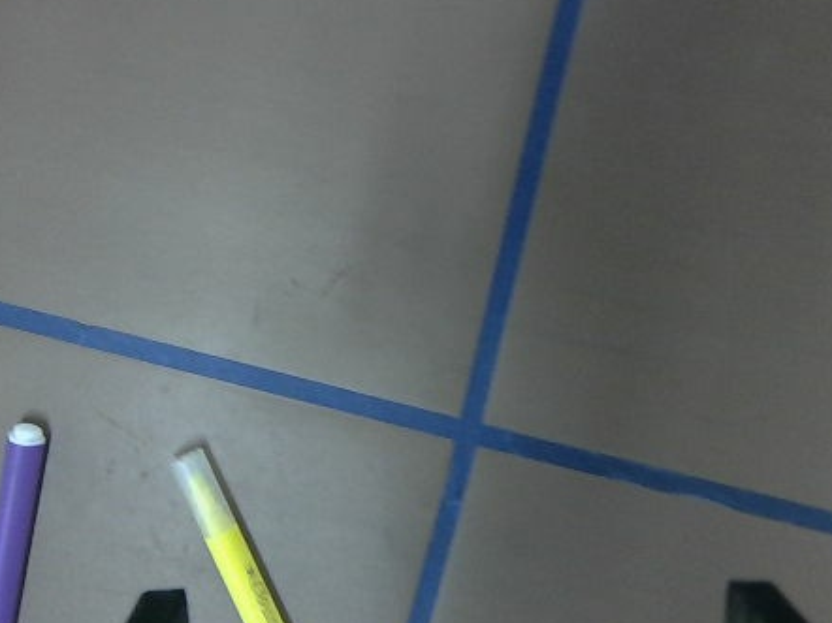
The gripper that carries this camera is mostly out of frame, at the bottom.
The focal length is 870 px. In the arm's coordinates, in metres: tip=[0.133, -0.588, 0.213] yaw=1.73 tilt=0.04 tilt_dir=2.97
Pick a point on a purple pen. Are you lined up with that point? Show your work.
Purple pen: pixel (25, 443)
Spot straight below the gripper: (410, 383)
Offset right in the picture ≈ -0.165 m
Offset up in the picture ≈ -0.021 m
Picture right, in the arm's axes = (cos(yaw), sin(yaw)) = (cos(1.73), sin(1.73)) = (-0.159, 0.987)
Picture up, in the arm's axes = (-sin(yaw), cos(yaw)) = (-0.987, -0.159)
Move = offset right · picture right + offset up · picture up = -0.165 · (-0.159, 0.987) + (-0.021) · (-0.987, -0.159) = (0.047, -0.160) m
Goal = tip + move = (0.133, -0.588) + (0.047, -0.160) = (0.180, -0.748) m
Distance to move = √(0.047² + (-0.160)²) = 0.167 m
Lined up (within 0.02 m)? 0.167 ≥ 0.02, so no
